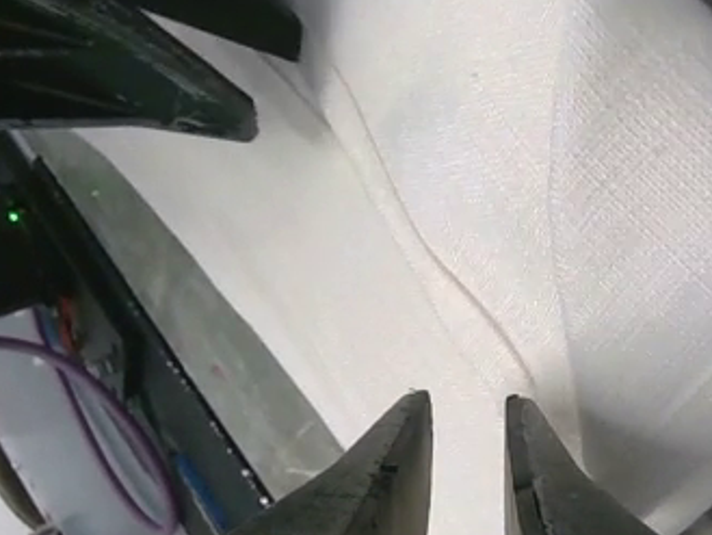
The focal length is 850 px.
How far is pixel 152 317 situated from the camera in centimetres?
41.7

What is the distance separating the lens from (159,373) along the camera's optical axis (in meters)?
0.437

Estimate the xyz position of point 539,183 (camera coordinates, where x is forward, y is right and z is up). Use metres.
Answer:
(0.156, 0.034, 0.016)

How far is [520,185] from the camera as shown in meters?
0.161

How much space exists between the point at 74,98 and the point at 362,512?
156 mm

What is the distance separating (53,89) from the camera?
216 mm

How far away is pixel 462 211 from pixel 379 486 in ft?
0.297

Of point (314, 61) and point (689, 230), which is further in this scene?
point (314, 61)

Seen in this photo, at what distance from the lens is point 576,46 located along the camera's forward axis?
13.9 centimetres

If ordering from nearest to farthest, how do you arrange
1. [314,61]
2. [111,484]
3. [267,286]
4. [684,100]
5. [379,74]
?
[684,100]
[379,74]
[314,61]
[267,286]
[111,484]

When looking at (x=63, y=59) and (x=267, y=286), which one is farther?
(x=267, y=286)

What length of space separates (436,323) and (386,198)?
0.032 meters

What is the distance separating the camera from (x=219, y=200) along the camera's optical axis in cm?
28.2

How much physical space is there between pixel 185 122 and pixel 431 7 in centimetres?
7.0

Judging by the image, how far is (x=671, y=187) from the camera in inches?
5.10

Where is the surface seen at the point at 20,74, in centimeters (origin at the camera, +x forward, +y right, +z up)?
(21.5, -7.7, 4.4)

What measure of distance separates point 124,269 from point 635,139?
329 mm

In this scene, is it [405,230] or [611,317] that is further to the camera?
[405,230]

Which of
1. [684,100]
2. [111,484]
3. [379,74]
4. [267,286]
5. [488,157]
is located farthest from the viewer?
[111,484]

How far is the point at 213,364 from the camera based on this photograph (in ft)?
1.227

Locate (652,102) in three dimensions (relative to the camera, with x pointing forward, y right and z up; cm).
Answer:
(13.0, 4.7, 2.6)

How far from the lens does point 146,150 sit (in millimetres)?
315
